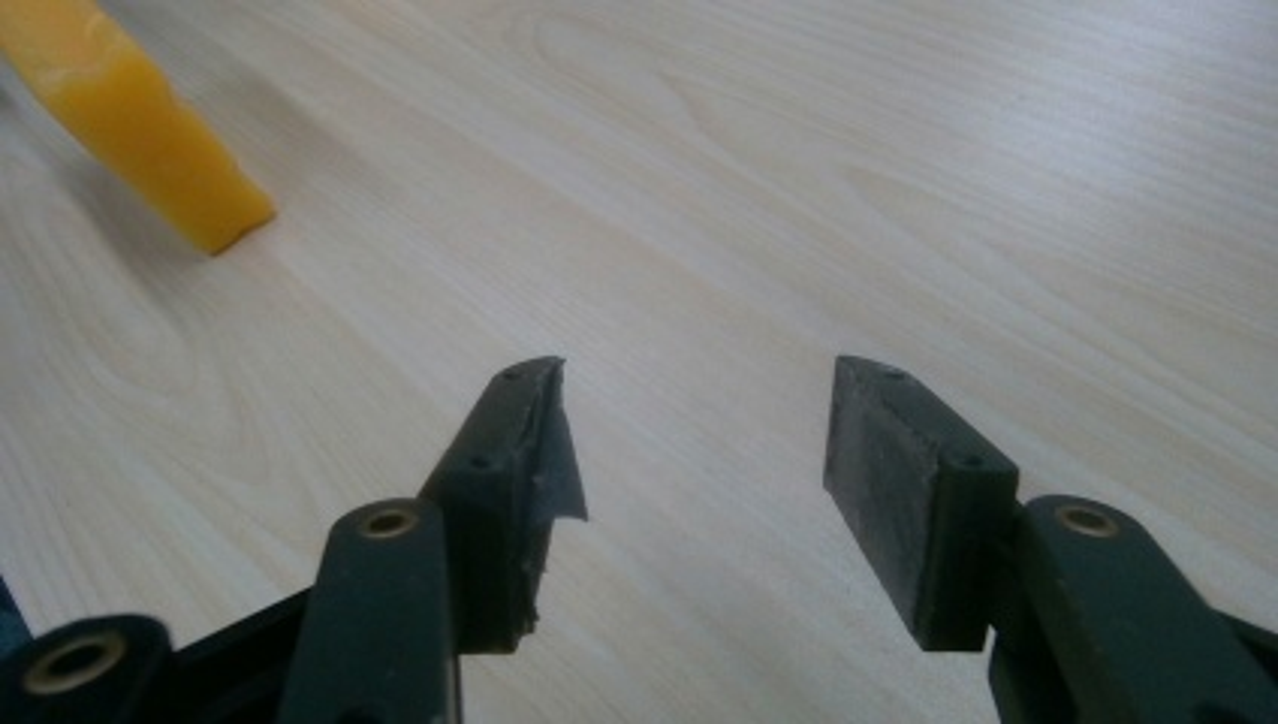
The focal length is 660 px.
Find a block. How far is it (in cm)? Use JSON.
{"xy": [137, 128], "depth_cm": 18.8}
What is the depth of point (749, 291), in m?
0.199
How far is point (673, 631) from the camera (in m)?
0.153
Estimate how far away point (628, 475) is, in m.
0.173
